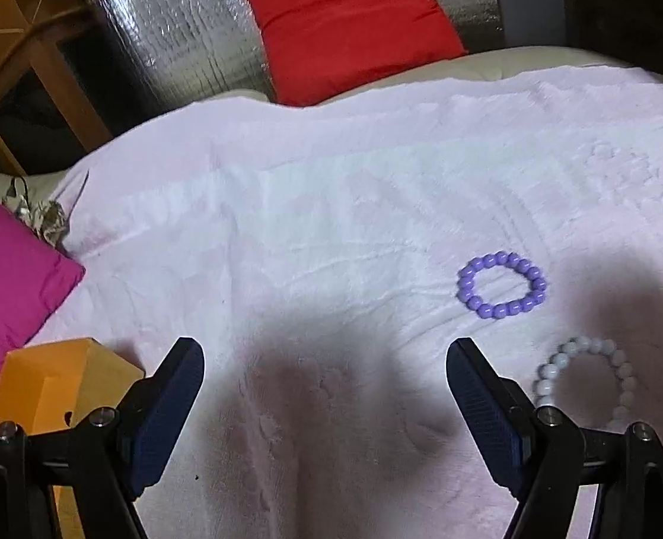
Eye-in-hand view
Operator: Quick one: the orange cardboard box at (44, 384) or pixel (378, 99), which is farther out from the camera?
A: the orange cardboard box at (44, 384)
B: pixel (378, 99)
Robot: B
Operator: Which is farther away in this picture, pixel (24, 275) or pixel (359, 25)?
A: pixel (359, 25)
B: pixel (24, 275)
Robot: A
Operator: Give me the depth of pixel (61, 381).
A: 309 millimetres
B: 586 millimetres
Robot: A
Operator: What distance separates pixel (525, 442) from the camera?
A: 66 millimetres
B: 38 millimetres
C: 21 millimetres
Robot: A
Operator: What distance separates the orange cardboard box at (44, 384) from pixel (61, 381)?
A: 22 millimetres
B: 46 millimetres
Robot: B
